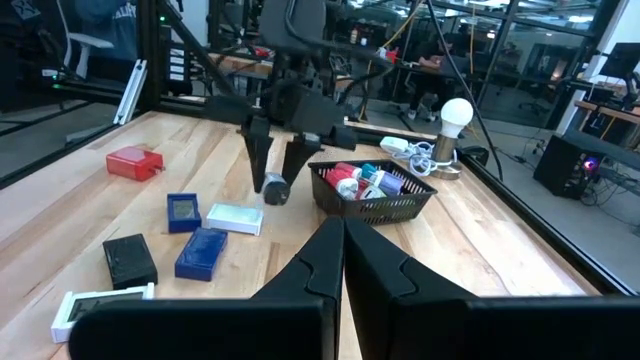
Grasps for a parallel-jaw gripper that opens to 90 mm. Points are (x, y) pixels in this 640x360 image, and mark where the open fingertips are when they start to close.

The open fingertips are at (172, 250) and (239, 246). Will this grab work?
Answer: Yes

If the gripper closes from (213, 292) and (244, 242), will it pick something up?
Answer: No

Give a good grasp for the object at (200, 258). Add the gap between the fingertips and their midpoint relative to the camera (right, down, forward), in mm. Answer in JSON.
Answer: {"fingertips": [[175, 252], [231, 260]], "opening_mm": 57, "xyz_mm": [-118, 77, 329]}

